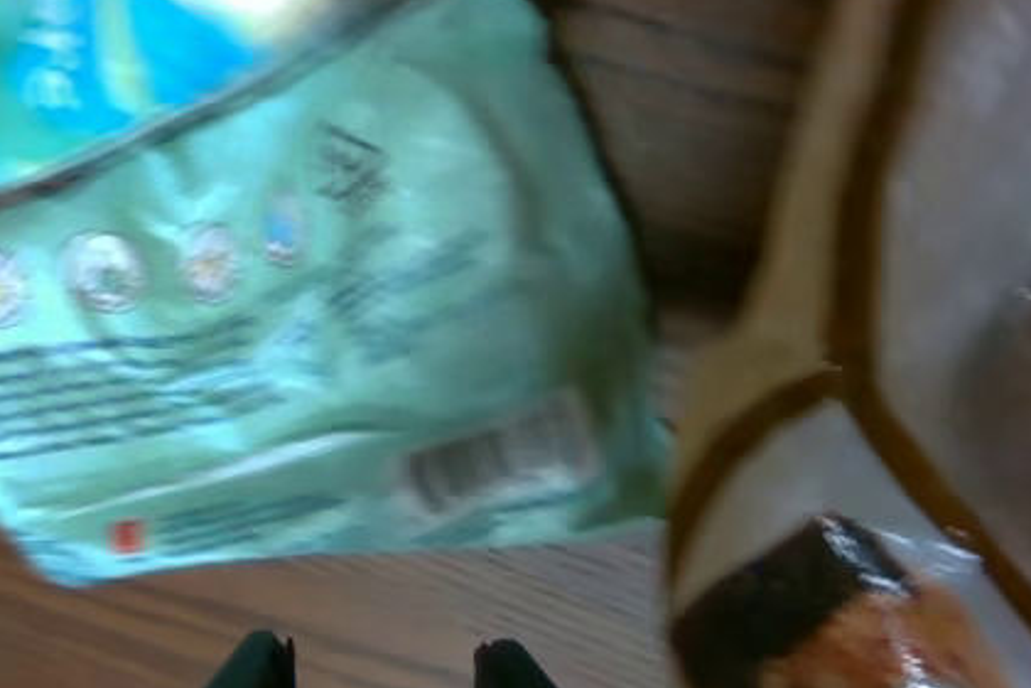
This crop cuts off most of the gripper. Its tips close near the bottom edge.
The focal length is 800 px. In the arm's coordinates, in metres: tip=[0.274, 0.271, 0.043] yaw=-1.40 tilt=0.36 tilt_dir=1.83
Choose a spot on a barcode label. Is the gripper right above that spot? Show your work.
Barcode label: at (521, 460)
Spot straight below the gripper: (470, 540)
Gap right in the picture: about 0.006 m
Gap up in the picture: about 0.014 m
Picture right, in the arm's axes = (cos(yaw), sin(yaw)) = (cos(-1.40), sin(-1.40)) = (0.170, -0.985)
Picture up, in the arm's axes = (-sin(yaw), cos(yaw)) = (0.985, 0.170)
Move = gap right * picture right + gap up * picture up = 0.006 * (0.170, -0.985) + 0.014 * (0.985, 0.170) = (0.015, -0.004) m
Goal = tip + move = (0.274, 0.271) + (0.015, -0.004) = (0.289, 0.267) m
Distance to move = sqrt(0.015^2 + (-0.004)^2) = 0.016 m
Lined up (within 0.02 m)? 0.016 < 0.02, so yes
